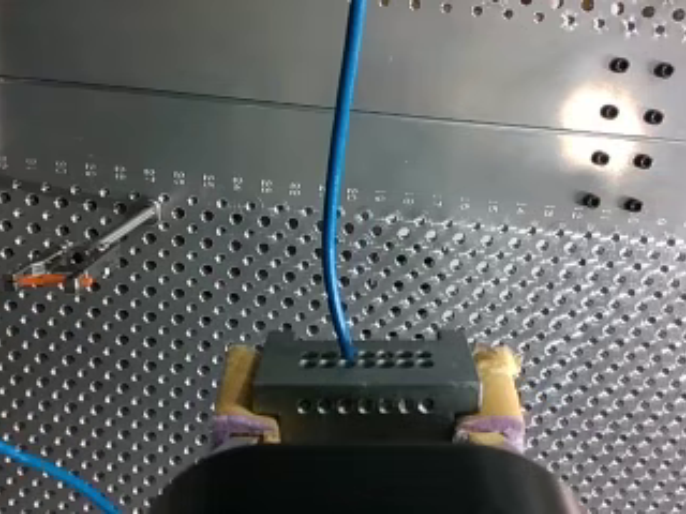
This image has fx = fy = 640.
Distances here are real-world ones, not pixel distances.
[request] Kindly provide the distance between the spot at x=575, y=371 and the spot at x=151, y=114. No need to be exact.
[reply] Roughly 36 centimetres
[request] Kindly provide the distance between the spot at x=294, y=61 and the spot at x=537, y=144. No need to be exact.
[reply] Roughly 17 centimetres
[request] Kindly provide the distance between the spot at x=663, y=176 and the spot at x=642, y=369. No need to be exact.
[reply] Roughly 15 centimetres
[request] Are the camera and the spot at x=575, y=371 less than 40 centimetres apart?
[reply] No
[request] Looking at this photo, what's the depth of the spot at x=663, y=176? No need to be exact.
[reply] Roughly 45 centimetres
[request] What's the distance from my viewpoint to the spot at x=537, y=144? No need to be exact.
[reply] Roughly 44 centimetres
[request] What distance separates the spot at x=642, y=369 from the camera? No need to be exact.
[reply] Roughly 49 centimetres
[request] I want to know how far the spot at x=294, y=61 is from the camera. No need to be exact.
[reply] Roughly 43 centimetres
